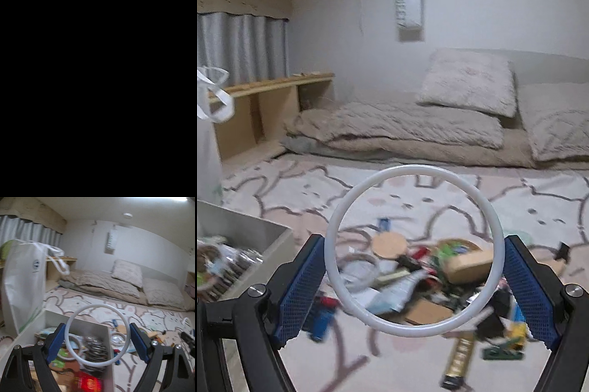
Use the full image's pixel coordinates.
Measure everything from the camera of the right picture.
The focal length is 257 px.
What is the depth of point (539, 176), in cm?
70.6
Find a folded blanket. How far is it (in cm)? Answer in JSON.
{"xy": [413, 126], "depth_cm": 88.3}
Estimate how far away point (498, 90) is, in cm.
92.5
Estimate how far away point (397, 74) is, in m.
1.24
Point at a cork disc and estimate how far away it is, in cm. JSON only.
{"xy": [389, 243], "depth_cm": 45.5}
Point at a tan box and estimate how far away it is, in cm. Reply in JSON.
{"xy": [467, 265], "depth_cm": 33.0}
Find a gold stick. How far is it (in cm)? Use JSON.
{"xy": [460, 359], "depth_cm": 23.4}
